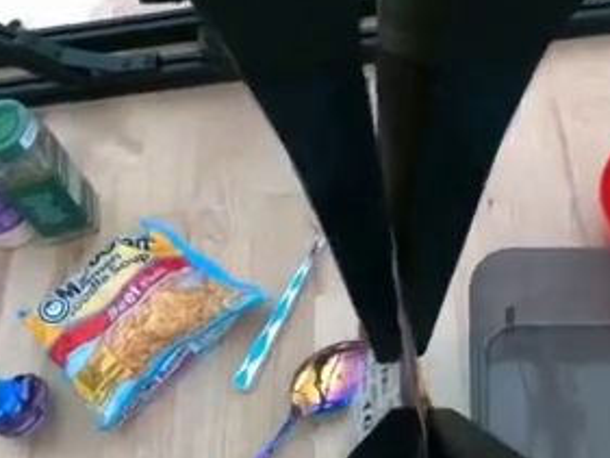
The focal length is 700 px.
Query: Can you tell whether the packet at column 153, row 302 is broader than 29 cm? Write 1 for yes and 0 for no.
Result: 0
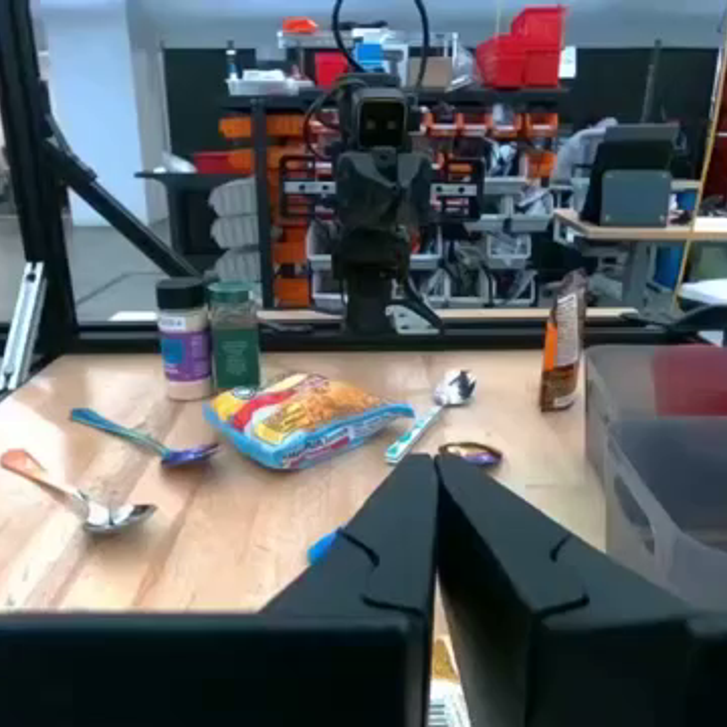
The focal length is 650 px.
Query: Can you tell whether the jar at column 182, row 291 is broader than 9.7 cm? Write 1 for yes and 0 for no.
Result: 0
